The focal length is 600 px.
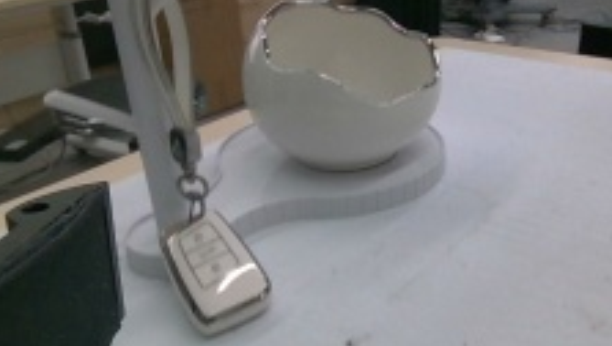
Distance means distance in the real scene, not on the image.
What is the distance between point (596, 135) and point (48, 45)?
66.43 inches

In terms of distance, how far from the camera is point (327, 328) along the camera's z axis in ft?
0.926

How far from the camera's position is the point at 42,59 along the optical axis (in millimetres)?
1792

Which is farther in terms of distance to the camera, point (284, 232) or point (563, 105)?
point (563, 105)

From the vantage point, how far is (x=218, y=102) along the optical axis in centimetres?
211.9

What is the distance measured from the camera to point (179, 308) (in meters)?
0.303

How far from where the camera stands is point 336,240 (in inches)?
13.84

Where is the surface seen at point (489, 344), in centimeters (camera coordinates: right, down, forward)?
(8.3, 7.7, 26.4)

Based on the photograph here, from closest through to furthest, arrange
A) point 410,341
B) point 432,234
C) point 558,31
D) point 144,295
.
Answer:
point 410,341
point 144,295
point 432,234
point 558,31

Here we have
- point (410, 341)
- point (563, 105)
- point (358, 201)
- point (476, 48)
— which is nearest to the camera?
point (410, 341)

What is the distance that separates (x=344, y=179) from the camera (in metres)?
0.395

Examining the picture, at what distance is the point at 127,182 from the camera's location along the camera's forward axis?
0.440 metres

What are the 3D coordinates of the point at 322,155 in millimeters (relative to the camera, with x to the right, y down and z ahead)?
(11, -11, 383)

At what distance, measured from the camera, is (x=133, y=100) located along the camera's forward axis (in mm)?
305

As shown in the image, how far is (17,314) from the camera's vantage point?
2.58 inches

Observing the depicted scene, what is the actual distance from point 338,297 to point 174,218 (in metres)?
0.103

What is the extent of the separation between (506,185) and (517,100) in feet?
0.593

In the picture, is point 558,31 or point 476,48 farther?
point 558,31

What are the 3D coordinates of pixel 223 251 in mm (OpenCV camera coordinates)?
(-42, 41, 315)

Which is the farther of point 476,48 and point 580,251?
point 476,48

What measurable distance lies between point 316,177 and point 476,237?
114 mm

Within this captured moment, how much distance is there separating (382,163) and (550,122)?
0.180 metres

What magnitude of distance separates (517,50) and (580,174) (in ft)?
1.263
